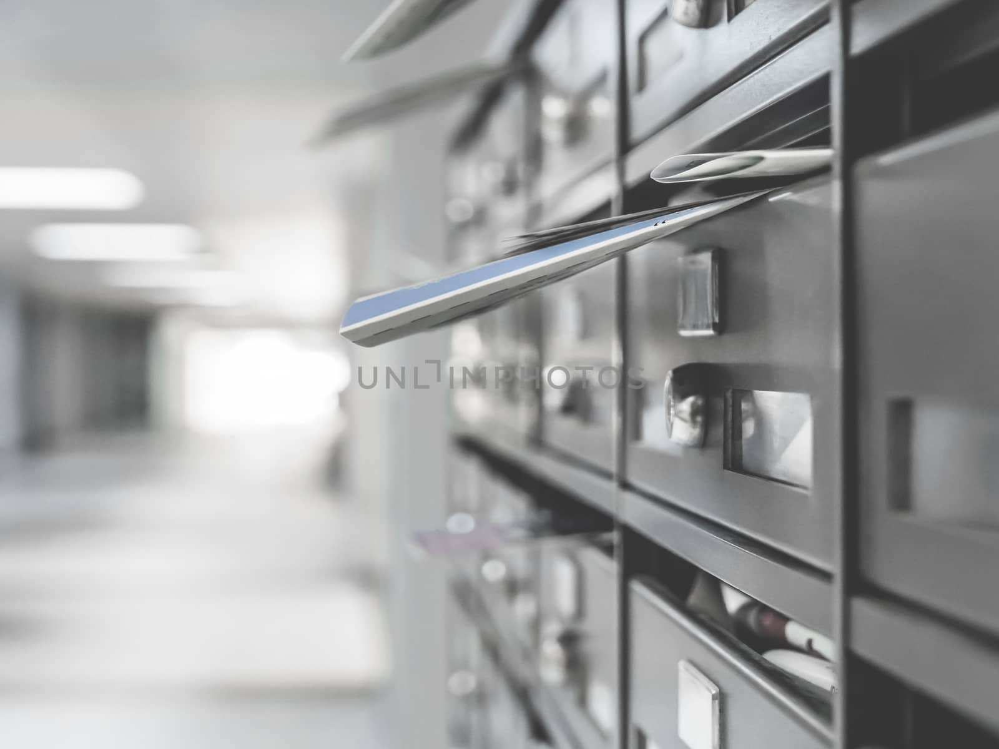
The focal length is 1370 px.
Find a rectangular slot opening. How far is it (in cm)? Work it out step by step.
Pixel: (743, 624)
Edges: (625, 542), (835, 688)
Apparent size = √((835 − 625)² + (688 − 542)²) = 256 px
Physical size ≈ 12.0 cm
Depth = focal length × physical size / apparent size = 1370 × 12.0 / 256 = 64.2 cm
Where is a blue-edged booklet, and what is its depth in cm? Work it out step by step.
Pixel: (519, 272)
Edges: (339, 332), (765, 191)
Apparent size = √((765 − 339)² + (332 − 191)²) = 449 px
Physical size ≈ 18.5 cm
Depth = focal length × physical size / apparent size = 1370 × 18.5 / 449 = 56.4 cm
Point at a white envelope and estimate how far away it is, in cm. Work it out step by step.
Pixel: (743, 164)
Edges: (652, 174), (831, 158)
Apparent size = √((831 − 652)² + (174 − 158)²) = 180 px
Physical size ≈ 7.0 cm
Depth = focal length × physical size / apparent size = 1370 × 7.0 / 180 = 53.3 cm
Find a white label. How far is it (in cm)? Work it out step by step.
Pixel: (565, 587)
Edges: (562, 557), (569, 620)
Apparent size = √((569 − 562)² + (620 − 557)²) = 63 px
Physical size ≈ 4.1 cm
Depth = focal length × physical size / apparent size = 1370 × 4.1 / 63 = 89.2 cm
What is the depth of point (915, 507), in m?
0.49
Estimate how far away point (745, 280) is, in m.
0.60
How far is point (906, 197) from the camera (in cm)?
48.6
